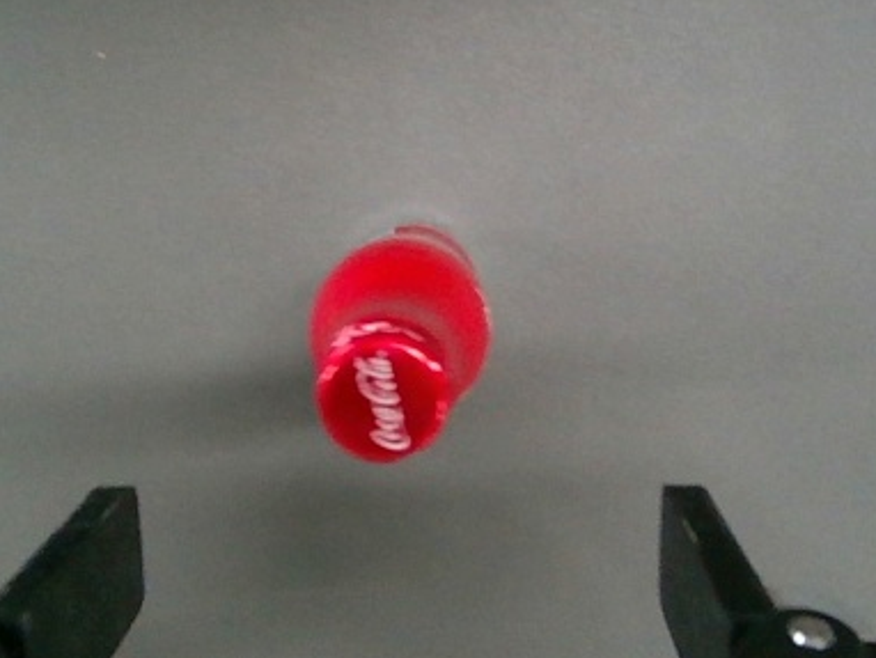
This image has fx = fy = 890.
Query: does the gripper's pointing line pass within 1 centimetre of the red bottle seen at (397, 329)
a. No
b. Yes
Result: a
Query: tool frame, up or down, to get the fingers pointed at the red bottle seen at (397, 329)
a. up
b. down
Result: a
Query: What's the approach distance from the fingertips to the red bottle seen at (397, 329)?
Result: 0.015 metres.
